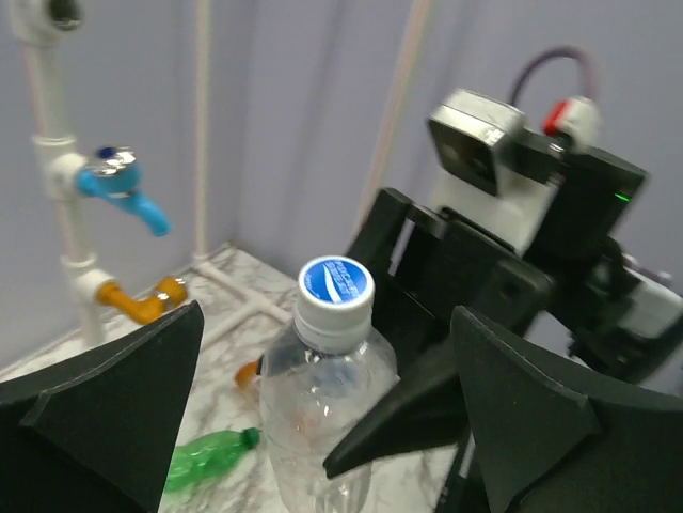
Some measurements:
Splitting the image with a vertical line between the orange tap at pixel (172, 293) and the cap at pixel (333, 310), is the cap at pixel (333, 310) in the left or right part?
right
Suppose the blue tap at pixel (112, 179) is rotated so it points at the cap at pixel (333, 310). Does it then point left or right in the camera's view?
right
Would it be correct to say the orange tap at pixel (172, 293) sits farther from the lens than the bottle at pixel (328, 368)?
yes
If the orange tap at pixel (172, 293) were turned to face the bottle at pixel (328, 368), would it be facing to the left or right in the photo?
right
If this photo were flipped left to right, would the bottle at pixel (328, 368) appear to the right or left of the blue tap at pixel (112, 179)?
left
If the bottle at pixel (328, 368) were picked up and set down right beside the orange tap at pixel (172, 293), would it have moved mostly away from the camera or toward the camera?
away from the camera
